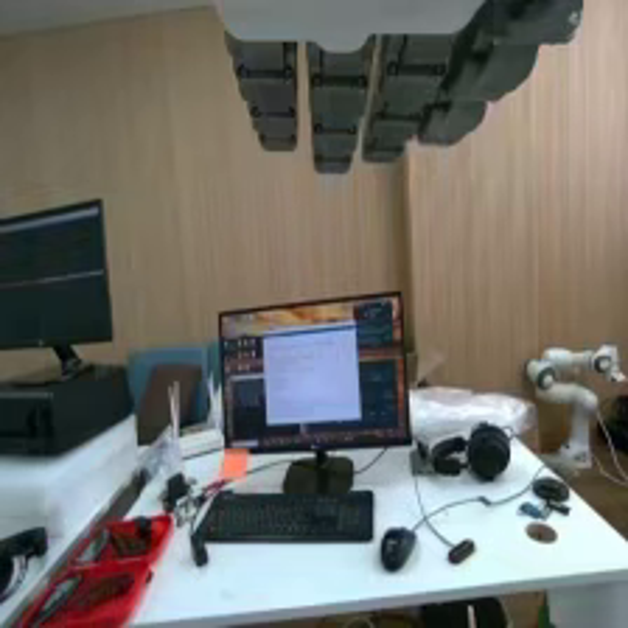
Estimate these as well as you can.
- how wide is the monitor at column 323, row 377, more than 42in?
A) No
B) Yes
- A) No
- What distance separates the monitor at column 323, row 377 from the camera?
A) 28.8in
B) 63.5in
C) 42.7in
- C) 42.7in
